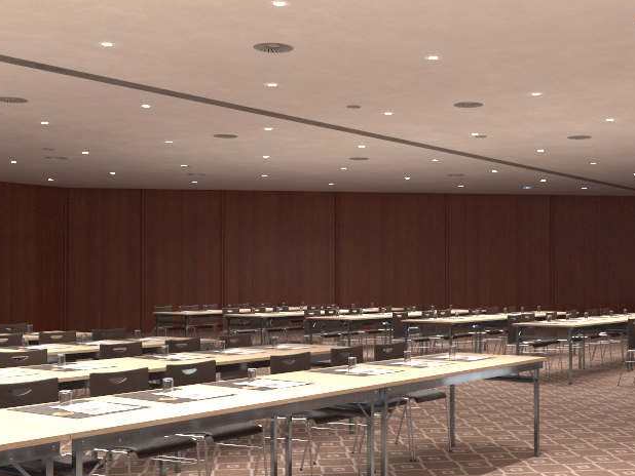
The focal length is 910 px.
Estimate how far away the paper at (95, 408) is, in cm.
473.0
